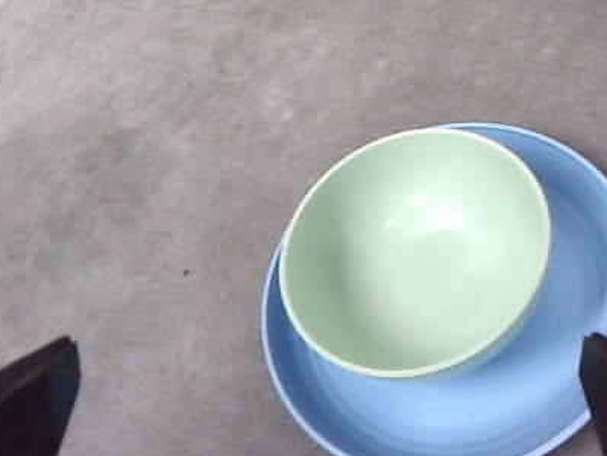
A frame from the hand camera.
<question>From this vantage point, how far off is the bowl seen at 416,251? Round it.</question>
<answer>approx. 39 cm</answer>
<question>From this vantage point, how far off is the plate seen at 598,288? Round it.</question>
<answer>approx. 33 cm</answer>
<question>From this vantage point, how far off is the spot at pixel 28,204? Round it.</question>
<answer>approx. 58 cm</answer>
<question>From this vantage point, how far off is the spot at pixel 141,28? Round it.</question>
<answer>approx. 65 cm</answer>
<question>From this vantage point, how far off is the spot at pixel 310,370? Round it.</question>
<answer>approx. 37 cm</answer>
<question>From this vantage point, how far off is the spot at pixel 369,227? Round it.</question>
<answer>approx. 40 cm</answer>
